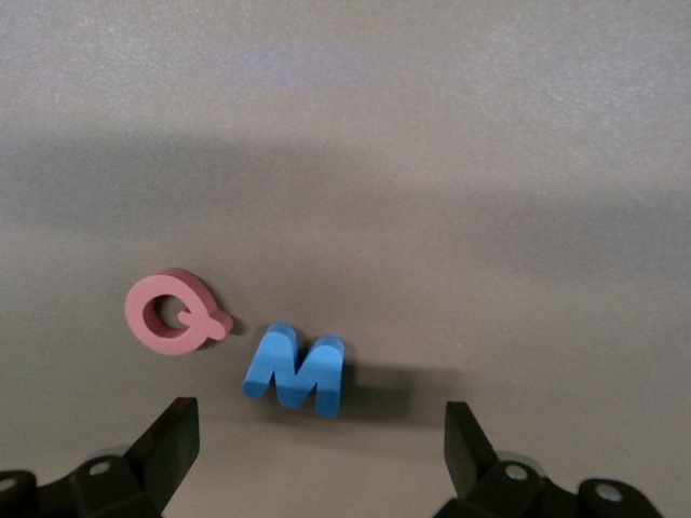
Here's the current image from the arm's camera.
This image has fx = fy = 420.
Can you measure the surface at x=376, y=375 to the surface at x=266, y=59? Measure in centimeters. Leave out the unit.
12.0
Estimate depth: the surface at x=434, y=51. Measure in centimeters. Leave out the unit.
12.9
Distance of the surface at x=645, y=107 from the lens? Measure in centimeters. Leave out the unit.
13.0
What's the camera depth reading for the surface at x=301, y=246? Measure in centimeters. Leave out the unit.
15.1
